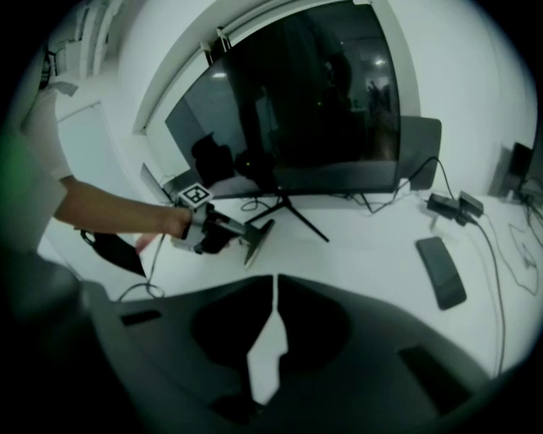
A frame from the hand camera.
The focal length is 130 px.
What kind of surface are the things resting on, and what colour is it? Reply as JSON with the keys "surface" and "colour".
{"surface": "table", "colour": "white"}

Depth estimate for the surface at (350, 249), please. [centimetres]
26.3

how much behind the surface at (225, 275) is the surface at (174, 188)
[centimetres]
69.3

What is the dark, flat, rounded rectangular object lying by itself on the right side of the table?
A smartphone

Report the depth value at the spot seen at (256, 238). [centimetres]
35.1

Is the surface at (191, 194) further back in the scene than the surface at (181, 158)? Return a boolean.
False

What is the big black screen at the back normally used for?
It is normally used for displaying pictures, video or a computer's output.

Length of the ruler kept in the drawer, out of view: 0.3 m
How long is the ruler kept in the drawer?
0.3 m

